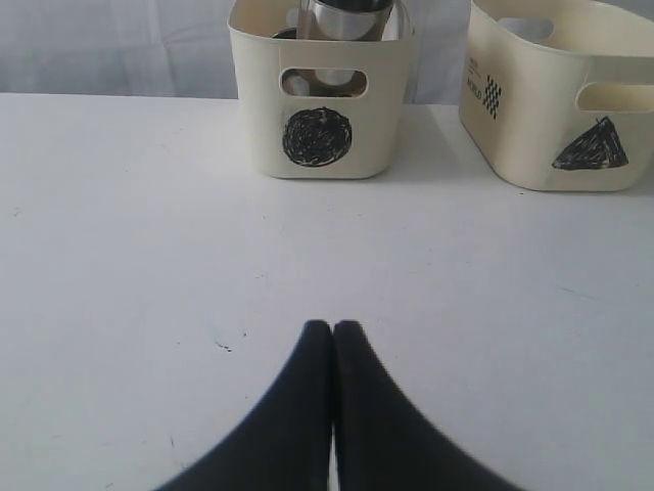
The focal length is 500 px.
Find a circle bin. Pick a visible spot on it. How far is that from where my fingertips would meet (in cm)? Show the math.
Where the fingertips would meet: at (332, 357), depth ≈ 12.0 cm
Circle bin: at (302, 135), depth ≈ 48.0 cm
Forward = object depth − fingertip depth = 48.0 − 12.0 = 36.0 cm
Right of the fingertips ≈ -2.3 cm
Down from the fingertips ≈ -11.5 cm
Distance = √(forward² + right² + down²) = √(36.0² + (-2.3)² + (-11.5)²) = 37.9 cm
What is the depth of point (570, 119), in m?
0.457
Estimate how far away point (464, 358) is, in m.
0.331
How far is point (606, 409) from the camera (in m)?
0.304
